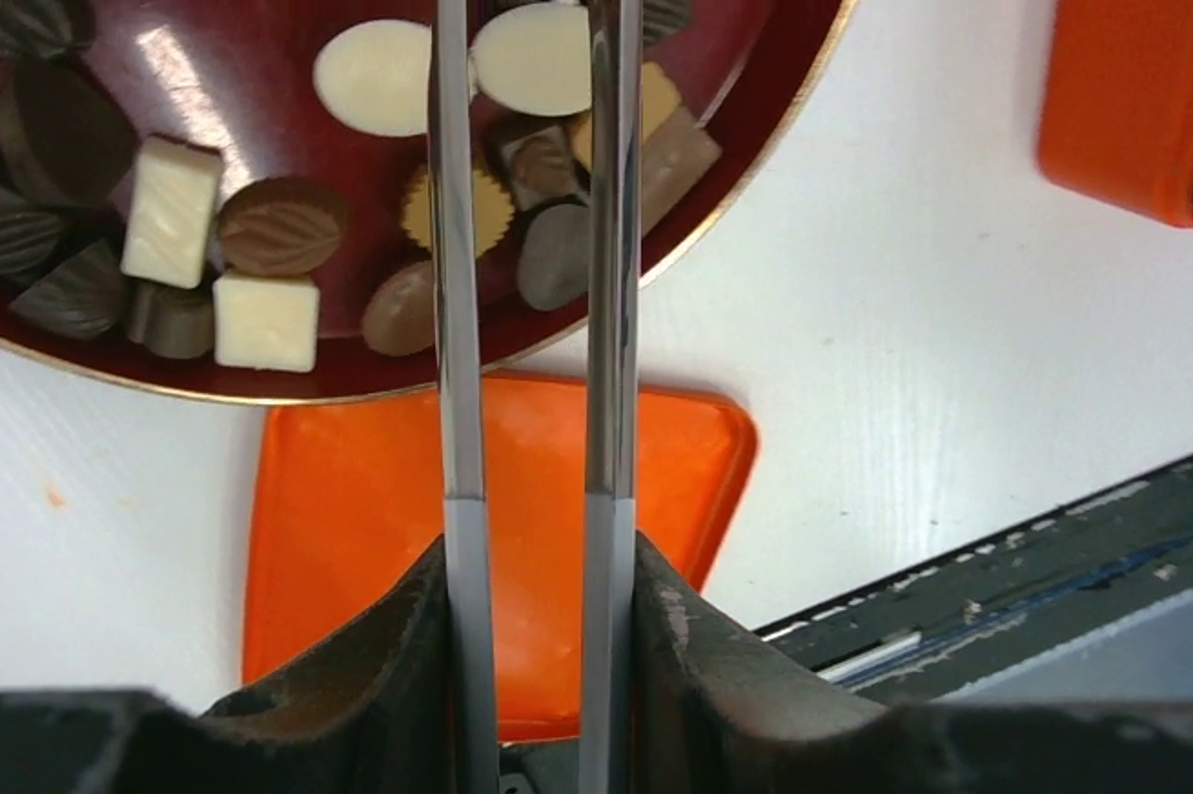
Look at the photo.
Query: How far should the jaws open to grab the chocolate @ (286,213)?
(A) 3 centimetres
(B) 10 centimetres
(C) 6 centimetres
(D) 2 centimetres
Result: A
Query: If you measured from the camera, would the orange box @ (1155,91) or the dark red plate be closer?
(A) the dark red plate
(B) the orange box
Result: A
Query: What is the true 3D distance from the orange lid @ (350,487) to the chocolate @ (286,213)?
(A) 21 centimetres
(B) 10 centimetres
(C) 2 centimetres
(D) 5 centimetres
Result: B
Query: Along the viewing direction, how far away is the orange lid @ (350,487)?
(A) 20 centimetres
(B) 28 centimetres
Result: B
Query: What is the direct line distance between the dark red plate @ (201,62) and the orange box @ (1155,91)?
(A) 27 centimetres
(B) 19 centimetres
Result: A
